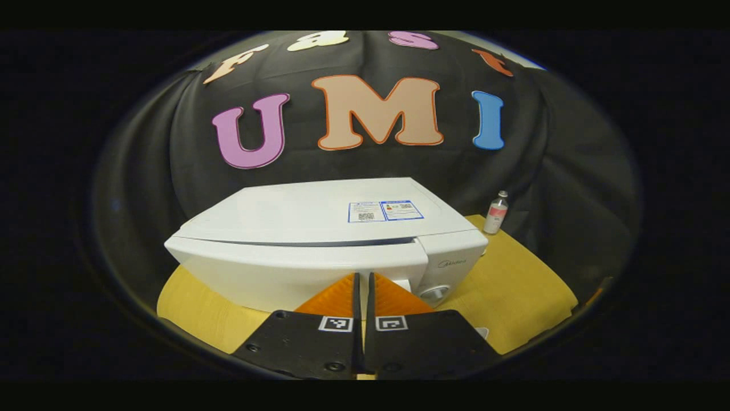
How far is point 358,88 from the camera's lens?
1.277 ft

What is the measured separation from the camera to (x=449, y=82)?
1.224ft

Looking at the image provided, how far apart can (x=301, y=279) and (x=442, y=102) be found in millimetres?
582

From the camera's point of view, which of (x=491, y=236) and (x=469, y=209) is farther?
(x=469, y=209)

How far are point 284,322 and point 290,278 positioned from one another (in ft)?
0.288

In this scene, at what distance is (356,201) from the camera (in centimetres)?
25.1

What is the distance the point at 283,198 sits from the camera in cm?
27.4

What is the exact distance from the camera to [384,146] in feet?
1.574

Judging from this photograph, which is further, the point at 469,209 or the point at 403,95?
the point at 469,209

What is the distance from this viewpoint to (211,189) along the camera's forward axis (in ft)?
1.628

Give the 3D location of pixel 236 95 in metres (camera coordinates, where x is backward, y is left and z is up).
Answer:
(-0.363, 0.418, 0.417)

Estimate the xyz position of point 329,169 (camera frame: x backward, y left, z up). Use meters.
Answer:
(-0.503, 0.101, 0.126)

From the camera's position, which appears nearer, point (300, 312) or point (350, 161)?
point (300, 312)

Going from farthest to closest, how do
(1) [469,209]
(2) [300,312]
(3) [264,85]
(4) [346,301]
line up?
(1) [469,209], (3) [264,85], (4) [346,301], (2) [300,312]

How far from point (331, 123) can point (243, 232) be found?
39.0 centimetres

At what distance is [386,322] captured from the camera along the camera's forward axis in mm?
72

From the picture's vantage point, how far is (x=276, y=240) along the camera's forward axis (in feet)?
0.534

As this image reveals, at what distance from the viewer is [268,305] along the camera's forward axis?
20.1cm

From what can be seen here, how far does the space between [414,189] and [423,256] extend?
0.177 metres

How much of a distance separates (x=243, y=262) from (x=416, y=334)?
159 mm

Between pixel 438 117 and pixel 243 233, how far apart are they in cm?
55.6

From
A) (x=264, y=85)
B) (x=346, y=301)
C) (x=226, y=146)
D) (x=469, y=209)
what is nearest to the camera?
(x=346, y=301)

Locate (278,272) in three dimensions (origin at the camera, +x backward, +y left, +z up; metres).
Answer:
(-0.142, 0.079, -0.066)
